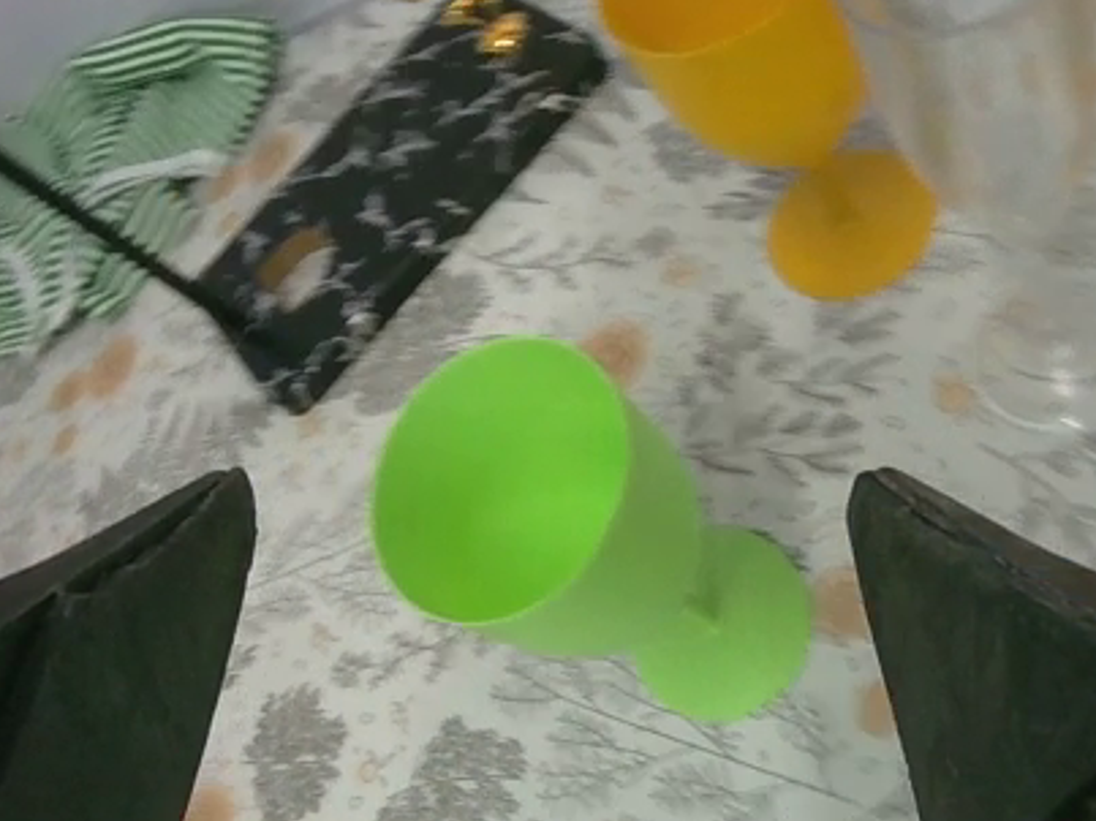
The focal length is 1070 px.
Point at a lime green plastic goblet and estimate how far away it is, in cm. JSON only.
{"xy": [534, 517], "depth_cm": 34.5}
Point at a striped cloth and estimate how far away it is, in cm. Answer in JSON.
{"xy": [159, 101], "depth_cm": 78.2}
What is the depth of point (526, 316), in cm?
53.3
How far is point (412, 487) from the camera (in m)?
0.314
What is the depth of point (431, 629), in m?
0.478
